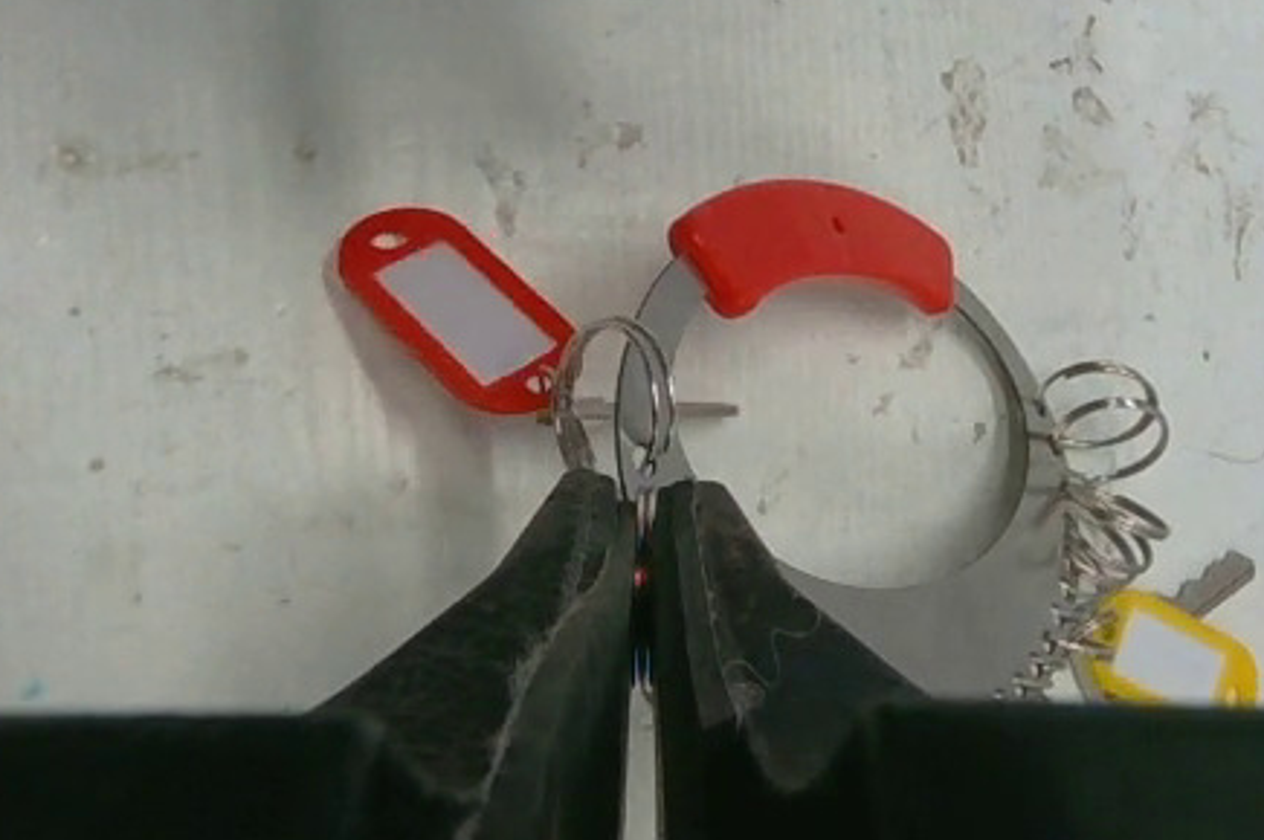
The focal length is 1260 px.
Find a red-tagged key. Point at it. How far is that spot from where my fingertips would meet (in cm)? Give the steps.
Where the fingertips would meet: pixel (640, 506), depth ≈ 14.9 cm
Red-tagged key: pixel (433, 282), depth ≈ 20.5 cm
Forward = object depth - fingertip depth = 20.5 - 14.9 = 5.6 cm
Right of the fingertips ≈ -3.5 cm
Down from the fingertips ≈ -2.9 cm
Straight-line distance = √(forward² + right² + down²) = √(5.6² + (-3.5)² + (-2.9)²) = 7.2 cm
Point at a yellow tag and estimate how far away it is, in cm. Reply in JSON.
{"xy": [1175, 664], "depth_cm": 26.3}
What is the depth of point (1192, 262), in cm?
27.6
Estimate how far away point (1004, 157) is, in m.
0.26
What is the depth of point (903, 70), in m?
0.25
